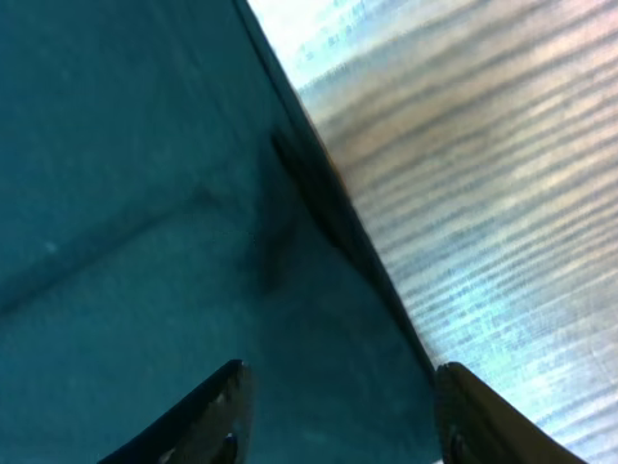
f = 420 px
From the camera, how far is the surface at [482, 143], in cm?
Somewhere near 13.2 cm.
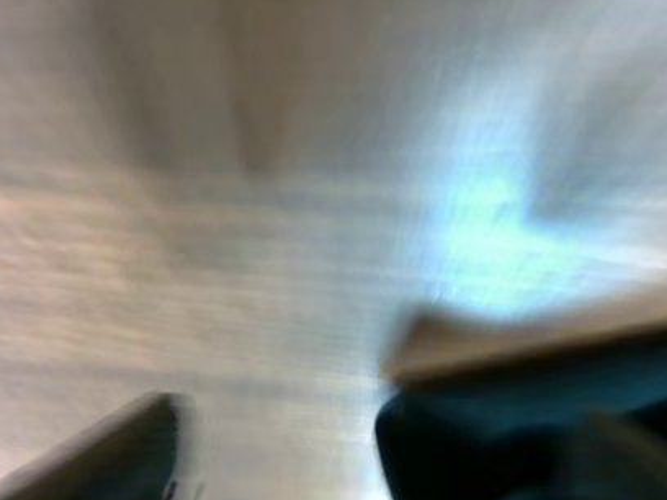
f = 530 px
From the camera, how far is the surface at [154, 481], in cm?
Somewhere near 9.1 cm.
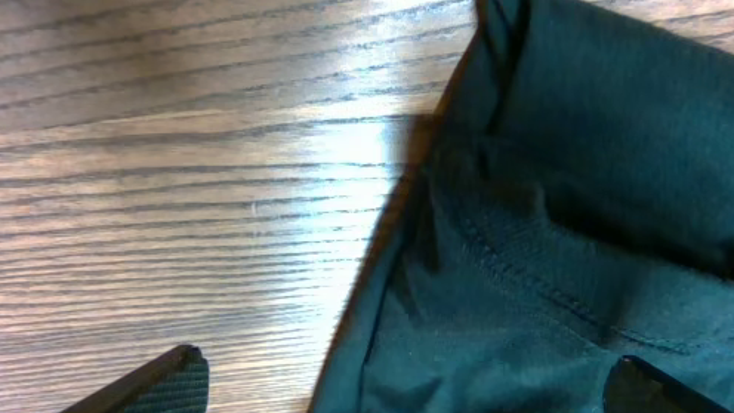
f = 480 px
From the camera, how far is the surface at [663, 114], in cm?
Somewhere near 11.6 cm.
